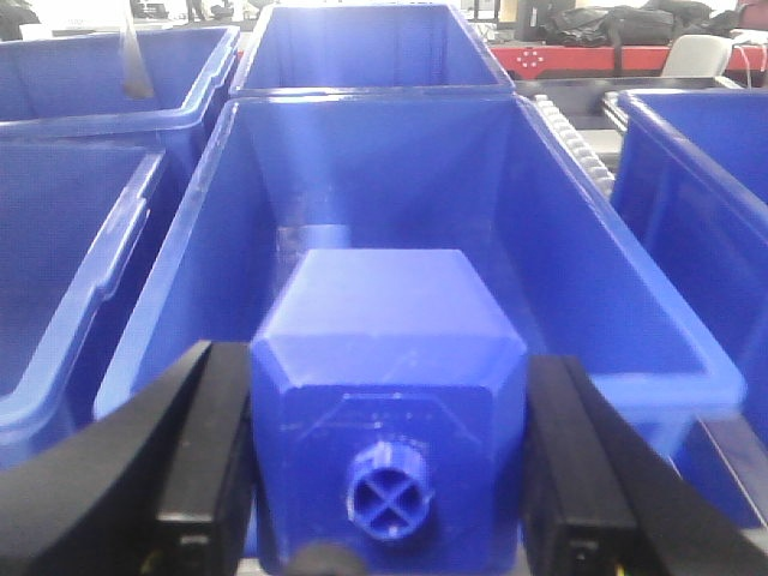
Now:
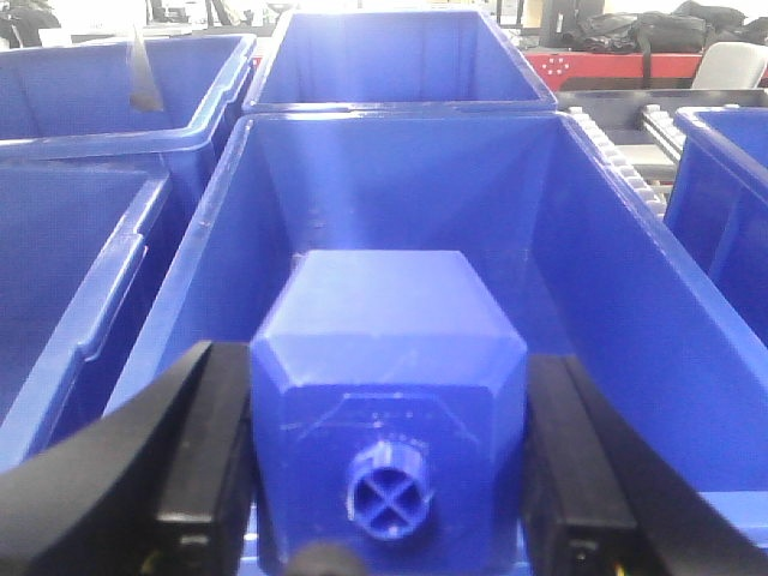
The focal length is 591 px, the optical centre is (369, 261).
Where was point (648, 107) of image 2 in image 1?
[608, 94]
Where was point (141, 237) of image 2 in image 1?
[144, 200]
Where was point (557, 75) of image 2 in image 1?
[531, 67]
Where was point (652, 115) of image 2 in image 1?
[611, 102]
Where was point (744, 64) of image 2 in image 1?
[709, 55]
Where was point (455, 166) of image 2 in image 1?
[424, 145]
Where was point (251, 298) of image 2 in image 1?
[240, 261]
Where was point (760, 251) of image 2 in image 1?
[686, 214]
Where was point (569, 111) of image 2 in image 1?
[534, 97]
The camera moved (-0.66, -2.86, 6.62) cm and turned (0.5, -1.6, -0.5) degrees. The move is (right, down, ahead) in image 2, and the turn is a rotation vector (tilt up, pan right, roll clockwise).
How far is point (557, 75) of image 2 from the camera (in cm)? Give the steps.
Same point in image 1: (531, 67)
Lens distortion: small
With the camera's turn undone = (531, 67) rotated by (-0.5, 1.6, 0.5) degrees = (550, 73)
Disparity in x = 550 − 557 = -7 px, too small to triangulate
Depth by eye ≈ 243.8 cm
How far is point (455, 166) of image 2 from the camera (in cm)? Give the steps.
Same point in image 1: (424, 145)
Lens distortion: small
With the camera's turn undone = (424, 145) rotated by (-0.5, 1.6, 0.5) degrees = (442, 151)
Disparity in y = 151 − 166 = -15 px
Pixels from centre = 151 − 261 = -110 px
Depth = (focal length × move down − pixels from centre × move ahead) ÷ disparity = (591 × (-2.86) − (-110) × 6.62) ÷ (-15) = (-1690.26 − (-728.2)) ÷ (-15) = -962.06 ÷ (-15) = 64.1 cm
